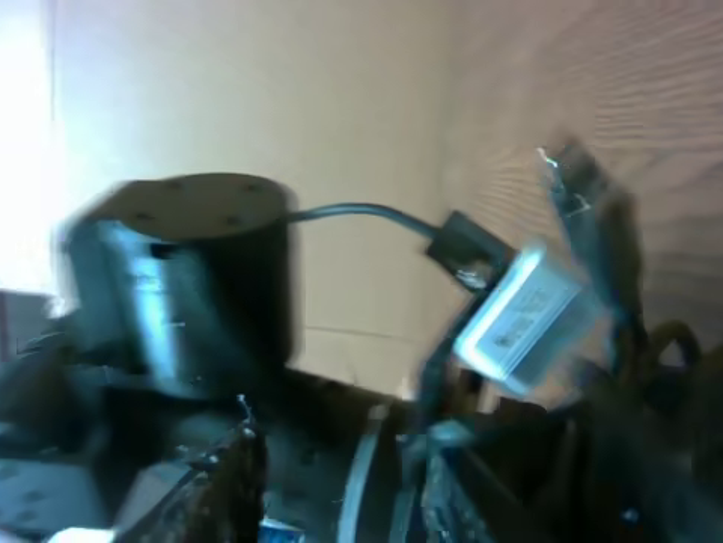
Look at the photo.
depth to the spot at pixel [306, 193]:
0.85 meters
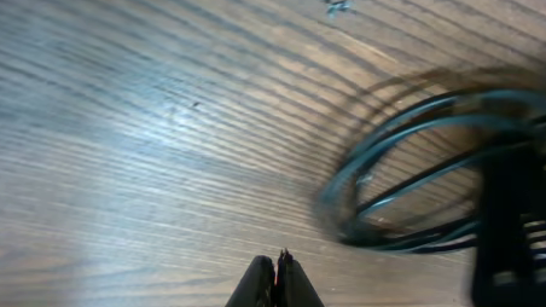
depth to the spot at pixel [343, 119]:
0.17 meters
